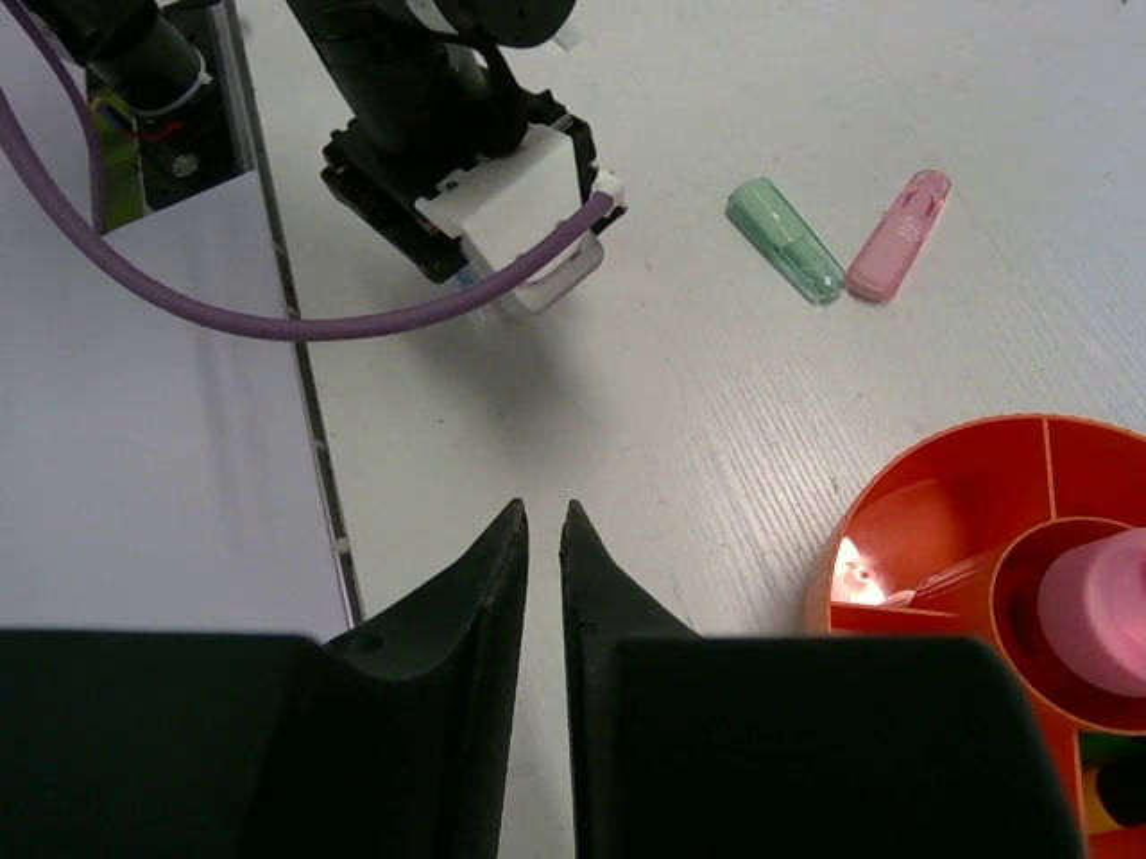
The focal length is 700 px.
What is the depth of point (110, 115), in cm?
52.2
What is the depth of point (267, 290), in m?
0.446
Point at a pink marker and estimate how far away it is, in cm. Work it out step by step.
Position in the image: (878, 272)
Opposite edges: (880, 223), (920, 247)
Span in pixels = √((920 - 880)² + (247 - 223)²) = 47 px
Physical span ≈ 2.5 cm
Distance from the camera = focal length · physical span / span in pixels = 700 · 2.5 / 47 = 37.2 cm
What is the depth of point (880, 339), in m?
0.367
